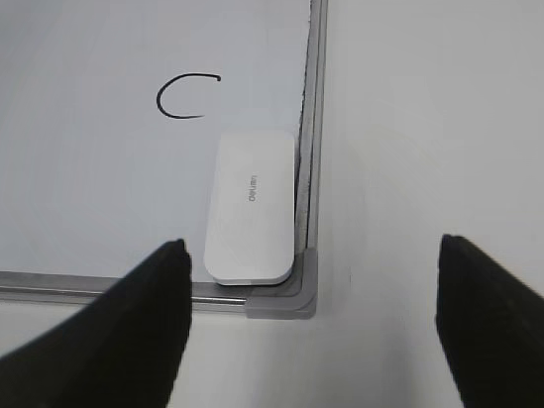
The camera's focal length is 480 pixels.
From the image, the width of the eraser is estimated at 6.8 cm.
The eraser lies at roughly 39.4 cm from the camera.
